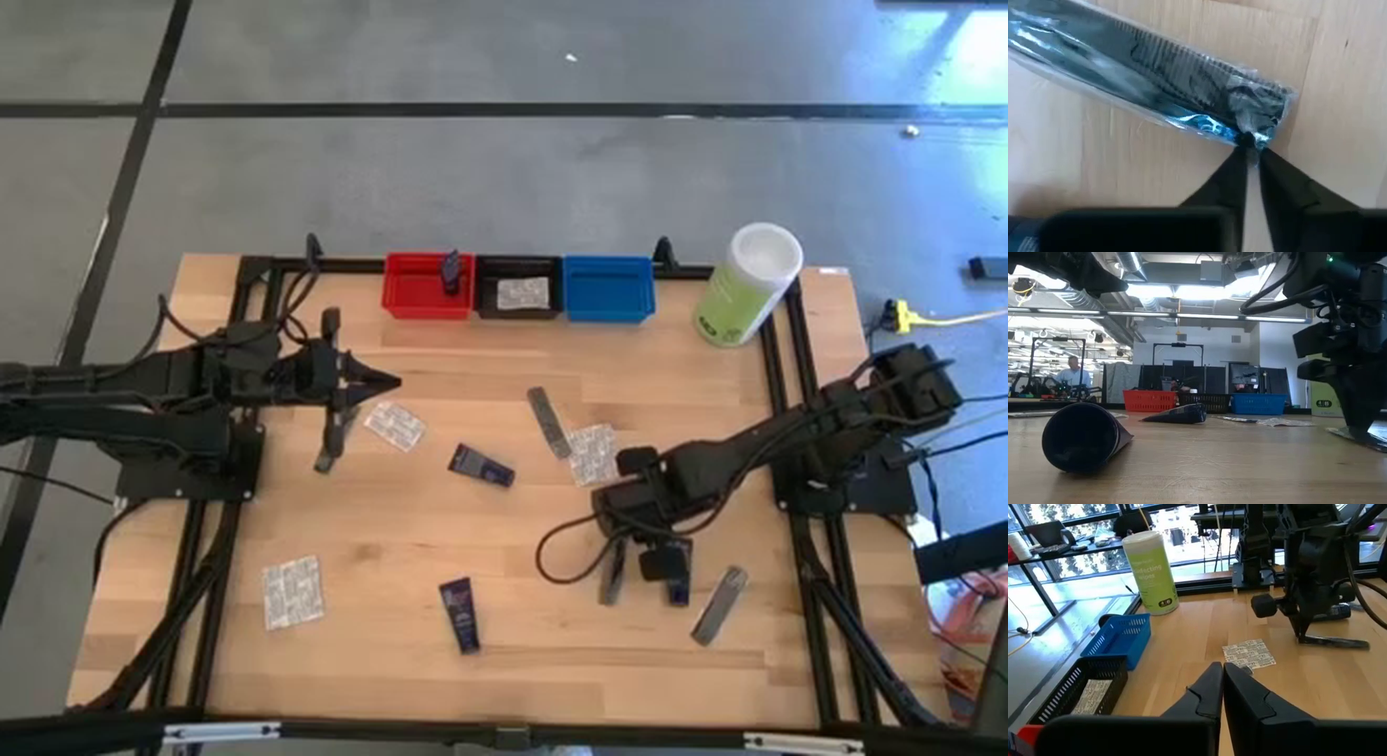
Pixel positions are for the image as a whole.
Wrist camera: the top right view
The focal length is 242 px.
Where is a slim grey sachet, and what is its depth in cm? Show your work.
Position in the image: (1151, 67)
Opposite edges: (1121, 98), (1149, 32)
Apparent span = √((1149 - 1121)² + (98 - 32)²) = 72 px
True span ≈ 3.0 cm
Distance from the camera = focal length · true span / apparent span = 242 · 3.0 / 72 = 10.1 cm
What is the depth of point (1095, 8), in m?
0.096
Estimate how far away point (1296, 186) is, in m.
0.069
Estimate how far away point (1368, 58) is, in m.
0.098
